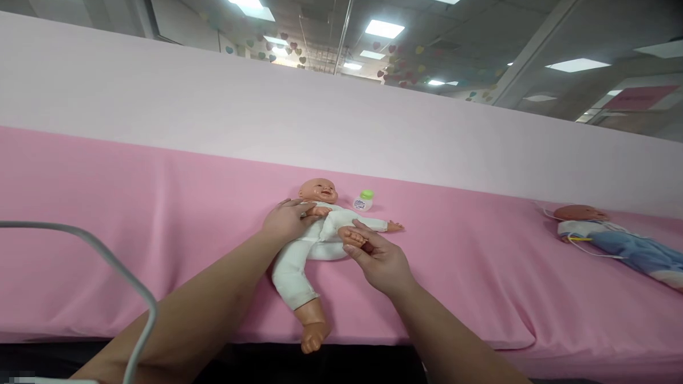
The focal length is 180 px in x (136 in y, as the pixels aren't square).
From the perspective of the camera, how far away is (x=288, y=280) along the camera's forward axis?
0.29 meters

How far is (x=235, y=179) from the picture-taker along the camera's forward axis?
624 mm

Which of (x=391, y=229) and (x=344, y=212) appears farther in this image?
(x=391, y=229)

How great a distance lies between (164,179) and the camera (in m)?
0.55

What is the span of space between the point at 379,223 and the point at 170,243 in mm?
488

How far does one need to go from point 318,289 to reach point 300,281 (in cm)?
5.9

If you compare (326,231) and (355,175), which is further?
(355,175)

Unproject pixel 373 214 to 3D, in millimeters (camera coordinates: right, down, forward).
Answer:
(103, 98, 611)

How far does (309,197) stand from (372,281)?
302 mm

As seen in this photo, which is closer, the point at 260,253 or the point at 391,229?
the point at 260,253

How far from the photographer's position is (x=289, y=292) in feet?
0.91

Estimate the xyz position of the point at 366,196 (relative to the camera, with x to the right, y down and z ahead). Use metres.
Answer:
(0.075, 0.019, 0.581)

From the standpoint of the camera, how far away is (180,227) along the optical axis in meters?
0.38

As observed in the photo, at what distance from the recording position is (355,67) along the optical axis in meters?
4.47

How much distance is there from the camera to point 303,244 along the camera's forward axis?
13.91 inches

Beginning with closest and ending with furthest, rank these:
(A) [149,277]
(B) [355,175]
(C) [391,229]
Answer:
1. (A) [149,277]
2. (C) [391,229]
3. (B) [355,175]

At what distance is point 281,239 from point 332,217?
116 mm

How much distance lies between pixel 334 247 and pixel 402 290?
155 millimetres

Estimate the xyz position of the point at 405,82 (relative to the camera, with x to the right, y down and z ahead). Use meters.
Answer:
(0.631, -1.462, 1.943)

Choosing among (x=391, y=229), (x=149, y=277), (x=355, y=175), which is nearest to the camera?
(x=149, y=277)

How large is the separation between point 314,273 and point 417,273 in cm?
22.4

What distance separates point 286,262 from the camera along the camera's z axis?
313 mm

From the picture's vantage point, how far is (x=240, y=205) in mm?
494
